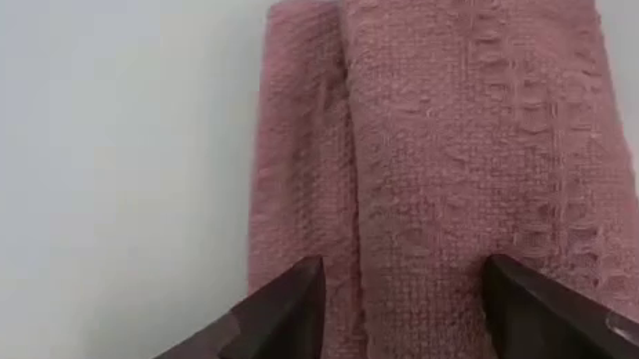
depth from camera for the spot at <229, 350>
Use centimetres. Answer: 6.3 centimetres
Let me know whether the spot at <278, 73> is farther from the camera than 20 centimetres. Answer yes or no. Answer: no
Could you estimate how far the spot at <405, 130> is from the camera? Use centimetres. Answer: 11.3 centimetres
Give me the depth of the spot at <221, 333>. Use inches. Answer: 2.7 inches
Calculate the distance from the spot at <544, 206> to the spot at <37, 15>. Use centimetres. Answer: 16.6 centimetres
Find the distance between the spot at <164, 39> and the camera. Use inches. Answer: 6.2 inches
